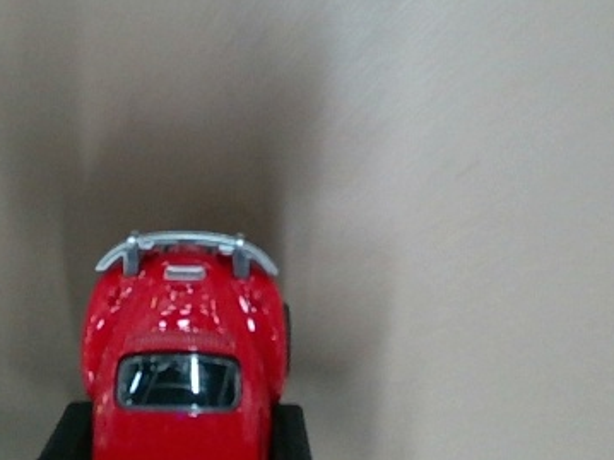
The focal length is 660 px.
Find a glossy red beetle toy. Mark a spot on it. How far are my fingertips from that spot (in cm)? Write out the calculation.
Where the fingertips would meet: pixel (188, 445), depth ≈ 16.4 cm
Glossy red beetle toy: pixel (180, 423), depth ≈ 13.2 cm
Ahead = object depth − fingertip depth = 13.2 − 16.4 = -3.2 cm
Right of the fingertips ≈ 0.1 cm
Down from the fingertips ≈ -1.6 cm
Straight-line distance = √(ahead² + right² + down²) = √((-3.2)² + 0.1² + (-1.6)²) = 3.6 cm
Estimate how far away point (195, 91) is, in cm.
16.7
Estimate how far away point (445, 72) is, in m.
0.167
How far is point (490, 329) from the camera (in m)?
0.182
